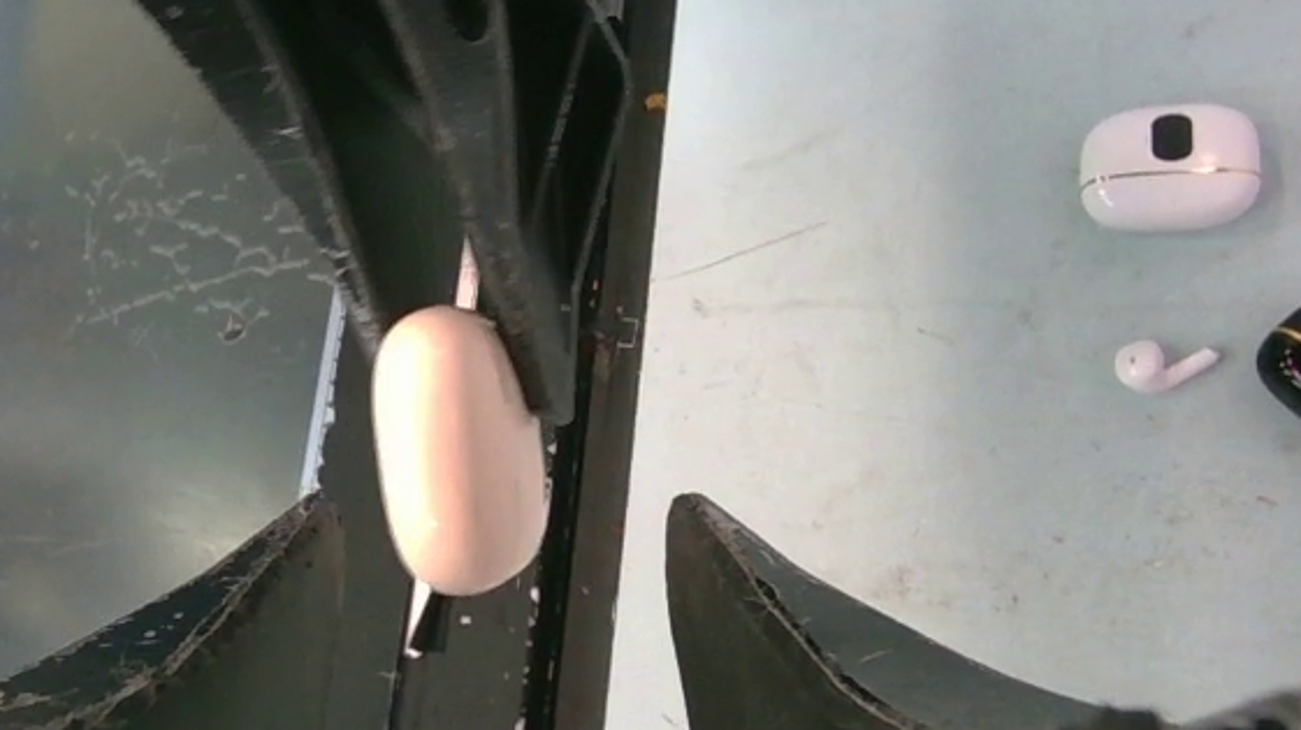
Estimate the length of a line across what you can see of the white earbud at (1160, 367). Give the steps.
True size ≈ 3.1 cm
Edges: (1116, 367), (1209, 367)
Apparent size = 1209 − 1116 = 93 px
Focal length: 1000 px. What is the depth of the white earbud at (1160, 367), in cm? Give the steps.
Distance from the camera = focal length × true size / apparent size = 1000 × 3.1 / 93 = 33.3 cm
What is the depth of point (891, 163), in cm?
40.8
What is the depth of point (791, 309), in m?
0.408
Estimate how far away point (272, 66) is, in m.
0.171
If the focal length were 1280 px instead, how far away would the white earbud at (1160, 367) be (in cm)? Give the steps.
Distance from the camera = focal length × true size / apparent size = 1280 × 3.1 / 93 = 42.7 cm
